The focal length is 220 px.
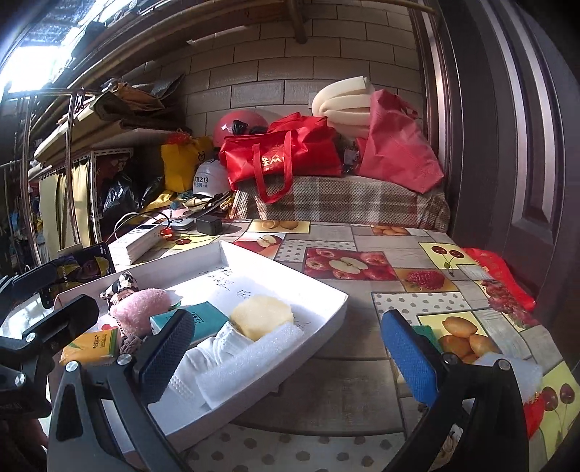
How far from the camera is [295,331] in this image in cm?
16.8

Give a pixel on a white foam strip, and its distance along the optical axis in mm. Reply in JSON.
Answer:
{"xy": [250, 357], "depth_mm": 142}

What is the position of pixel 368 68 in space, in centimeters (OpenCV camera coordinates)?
(39.1, -85.3, 76.4)

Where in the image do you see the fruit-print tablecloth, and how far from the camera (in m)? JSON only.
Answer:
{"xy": [362, 239], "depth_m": 0.498}

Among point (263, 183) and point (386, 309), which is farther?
point (263, 183)

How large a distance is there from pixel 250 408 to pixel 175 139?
96.2cm

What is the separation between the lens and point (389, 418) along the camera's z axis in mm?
128

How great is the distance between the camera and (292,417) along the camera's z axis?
0.454 ft

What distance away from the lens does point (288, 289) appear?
283 millimetres

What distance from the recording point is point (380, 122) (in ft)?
1.882

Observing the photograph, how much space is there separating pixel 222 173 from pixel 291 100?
48.5 cm

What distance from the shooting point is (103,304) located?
0.231 meters

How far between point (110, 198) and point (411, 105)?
1.437 metres

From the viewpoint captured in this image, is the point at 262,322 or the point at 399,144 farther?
the point at 399,144

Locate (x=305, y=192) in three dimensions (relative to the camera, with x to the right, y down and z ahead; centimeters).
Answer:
(5.8, -17.3, 70.2)

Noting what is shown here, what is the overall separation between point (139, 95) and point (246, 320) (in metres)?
1.051

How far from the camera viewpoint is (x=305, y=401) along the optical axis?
0.155m

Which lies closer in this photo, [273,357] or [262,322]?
[273,357]

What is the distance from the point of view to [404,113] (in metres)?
0.660
